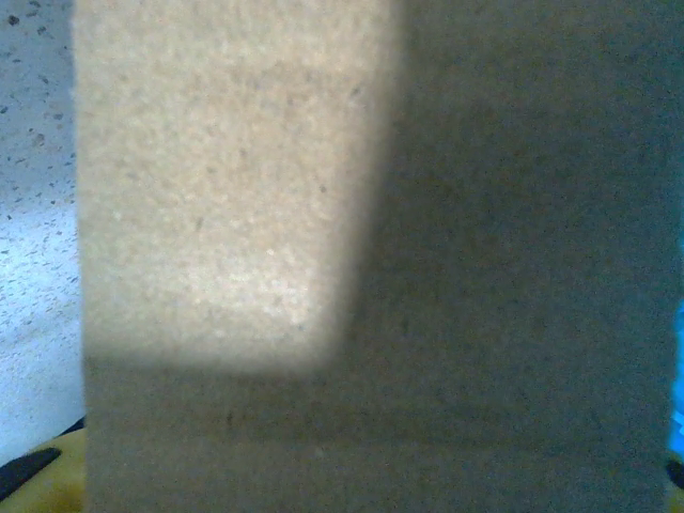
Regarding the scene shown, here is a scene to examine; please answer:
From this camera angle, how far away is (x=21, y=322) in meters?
0.226

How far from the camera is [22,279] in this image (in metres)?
0.190

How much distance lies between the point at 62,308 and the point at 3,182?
14.2 centimetres

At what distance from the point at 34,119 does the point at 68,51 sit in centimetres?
2.5

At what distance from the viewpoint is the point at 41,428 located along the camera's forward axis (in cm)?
50.7

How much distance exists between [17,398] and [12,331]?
0.156 meters

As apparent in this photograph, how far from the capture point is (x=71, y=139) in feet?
0.452

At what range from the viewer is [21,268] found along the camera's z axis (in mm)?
182

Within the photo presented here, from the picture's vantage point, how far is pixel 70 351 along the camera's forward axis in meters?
0.329

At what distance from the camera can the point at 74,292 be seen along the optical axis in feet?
0.791

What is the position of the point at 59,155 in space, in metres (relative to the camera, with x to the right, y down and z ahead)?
(-0.096, -0.034, 0.140)

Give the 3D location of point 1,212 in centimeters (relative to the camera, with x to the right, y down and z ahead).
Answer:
(-11.9, -1.5, 14.4)

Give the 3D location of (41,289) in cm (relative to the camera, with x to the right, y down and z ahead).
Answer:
(-15.4, 1.7, 21.0)

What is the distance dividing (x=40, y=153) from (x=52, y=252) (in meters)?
0.074

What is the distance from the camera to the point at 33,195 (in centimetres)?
14.8

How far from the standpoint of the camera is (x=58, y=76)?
0.114 meters
